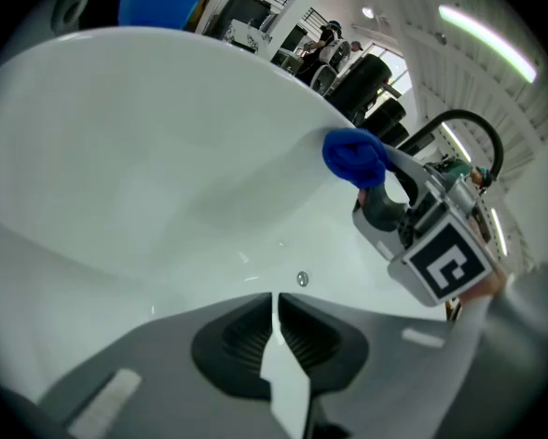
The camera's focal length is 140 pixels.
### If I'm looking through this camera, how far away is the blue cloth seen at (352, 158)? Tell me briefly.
Looks like 11.3 centimetres.

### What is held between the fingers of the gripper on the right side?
A bunched-up blue cloth is held between that gripper's fingers.

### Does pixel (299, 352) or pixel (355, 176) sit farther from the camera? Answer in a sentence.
Pixel (355, 176) lies farther out.

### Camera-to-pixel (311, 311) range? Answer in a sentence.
Its depth is about 7.1 centimetres.

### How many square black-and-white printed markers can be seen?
There is one square black-and-white marker.

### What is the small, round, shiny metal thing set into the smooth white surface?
A drain

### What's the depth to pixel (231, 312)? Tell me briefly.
6.9 centimetres or so.

